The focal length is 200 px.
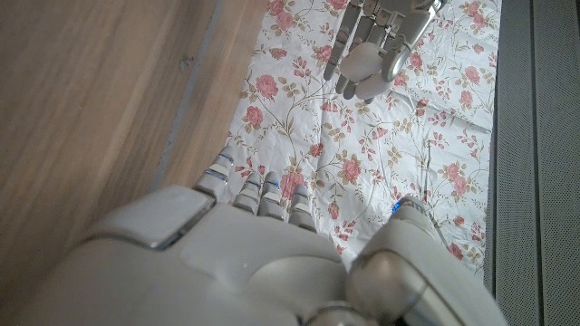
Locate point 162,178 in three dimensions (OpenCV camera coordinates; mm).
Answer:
(-161, 10, 247)

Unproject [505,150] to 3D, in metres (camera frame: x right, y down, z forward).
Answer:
(1.304, -0.111, 1.243)

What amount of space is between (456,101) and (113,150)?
909 mm

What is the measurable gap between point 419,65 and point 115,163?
0.837 m

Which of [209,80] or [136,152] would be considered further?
[209,80]

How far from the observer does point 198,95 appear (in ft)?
0.946

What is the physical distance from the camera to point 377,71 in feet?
0.698

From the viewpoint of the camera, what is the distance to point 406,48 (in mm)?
189

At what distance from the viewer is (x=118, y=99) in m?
0.151

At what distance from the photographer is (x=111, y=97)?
0.145m

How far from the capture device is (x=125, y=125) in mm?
165

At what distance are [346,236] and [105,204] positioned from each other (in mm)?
529

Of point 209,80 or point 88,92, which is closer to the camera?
point 88,92

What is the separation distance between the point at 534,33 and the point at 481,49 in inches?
43.32

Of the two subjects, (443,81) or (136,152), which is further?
(443,81)

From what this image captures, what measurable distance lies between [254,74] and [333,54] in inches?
13.02

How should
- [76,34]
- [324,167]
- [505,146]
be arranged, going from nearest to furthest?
[76,34], [324,167], [505,146]

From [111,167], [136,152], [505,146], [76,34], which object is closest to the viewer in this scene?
[76,34]

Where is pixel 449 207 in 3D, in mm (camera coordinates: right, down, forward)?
(497, 111, 643)

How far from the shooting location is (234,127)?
1.771 ft

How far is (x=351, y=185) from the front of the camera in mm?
583

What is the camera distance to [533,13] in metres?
1.331

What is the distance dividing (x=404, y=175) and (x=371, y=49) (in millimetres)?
518
